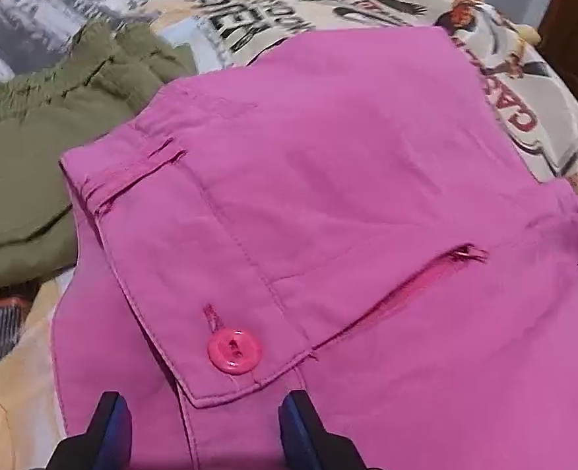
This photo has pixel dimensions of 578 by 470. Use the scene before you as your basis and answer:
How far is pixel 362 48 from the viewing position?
0.805 feet

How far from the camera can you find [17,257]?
0.181 metres

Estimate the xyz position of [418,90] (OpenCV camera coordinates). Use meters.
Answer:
(0.084, -0.091, 0.235)

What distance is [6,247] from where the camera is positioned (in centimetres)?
18.1

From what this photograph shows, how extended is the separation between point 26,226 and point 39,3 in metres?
0.352

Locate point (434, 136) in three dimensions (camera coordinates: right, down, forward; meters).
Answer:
(0.085, -0.058, 0.220)

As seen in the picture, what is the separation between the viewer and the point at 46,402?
13.9cm

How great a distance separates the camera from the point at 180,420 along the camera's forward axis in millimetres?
104

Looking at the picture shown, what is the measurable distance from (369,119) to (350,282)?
0.096 metres

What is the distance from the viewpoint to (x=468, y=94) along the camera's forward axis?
0.275 m

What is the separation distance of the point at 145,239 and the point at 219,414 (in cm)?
6.8

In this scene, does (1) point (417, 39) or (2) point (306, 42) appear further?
(1) point (417, 39)

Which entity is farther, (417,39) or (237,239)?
(417,39)

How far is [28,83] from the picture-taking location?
26.0cm

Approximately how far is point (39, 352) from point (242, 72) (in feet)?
0.610

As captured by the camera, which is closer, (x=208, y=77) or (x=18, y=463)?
(x=18, y=463)

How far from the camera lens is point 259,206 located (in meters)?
0.150

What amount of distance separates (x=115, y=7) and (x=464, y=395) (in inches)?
18.99

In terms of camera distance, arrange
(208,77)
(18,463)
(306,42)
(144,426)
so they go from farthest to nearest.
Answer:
1. (306,42)
2. (208,77)
3. (18,463)
4. (144,426)

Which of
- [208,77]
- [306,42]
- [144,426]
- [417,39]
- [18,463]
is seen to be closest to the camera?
[144,426]

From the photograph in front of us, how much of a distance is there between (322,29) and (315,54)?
0.241 feet

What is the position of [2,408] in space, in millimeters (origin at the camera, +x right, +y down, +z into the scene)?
(-135, 81, 145)

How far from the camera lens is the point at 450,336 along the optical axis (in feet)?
0.450
